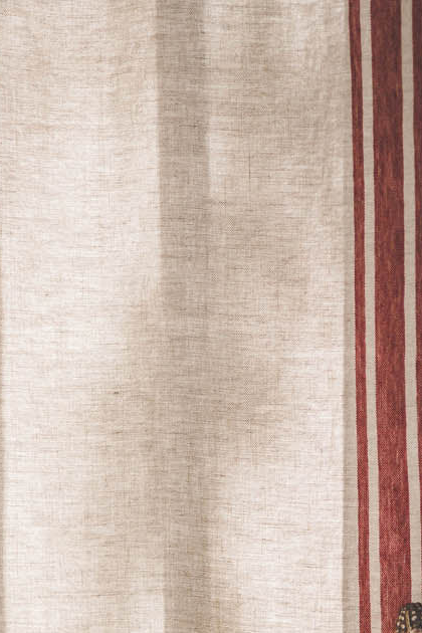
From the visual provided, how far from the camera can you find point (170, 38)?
972 millimetres

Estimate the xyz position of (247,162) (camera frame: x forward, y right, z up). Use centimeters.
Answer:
(95, 3, 13)

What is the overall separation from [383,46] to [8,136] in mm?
334

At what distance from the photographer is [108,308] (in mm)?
980

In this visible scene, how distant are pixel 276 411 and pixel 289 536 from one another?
0.35 ft

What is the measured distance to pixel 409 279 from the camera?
34.5 inches

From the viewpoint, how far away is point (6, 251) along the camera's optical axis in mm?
984

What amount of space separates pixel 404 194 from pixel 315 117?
0.10 meters

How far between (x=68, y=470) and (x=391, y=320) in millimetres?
316

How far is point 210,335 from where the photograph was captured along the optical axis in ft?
3.09

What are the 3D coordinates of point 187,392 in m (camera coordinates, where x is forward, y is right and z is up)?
(0.94, -0.02, -0.07)

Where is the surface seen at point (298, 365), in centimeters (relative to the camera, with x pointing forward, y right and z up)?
(91, 7, -4)

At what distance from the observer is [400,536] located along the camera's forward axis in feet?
2.81

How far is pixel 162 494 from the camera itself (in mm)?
945

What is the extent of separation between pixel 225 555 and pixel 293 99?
15.3 inches

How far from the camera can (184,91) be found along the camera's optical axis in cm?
97

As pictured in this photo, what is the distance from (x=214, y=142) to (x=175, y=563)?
0.36 metres

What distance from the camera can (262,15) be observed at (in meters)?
0.96
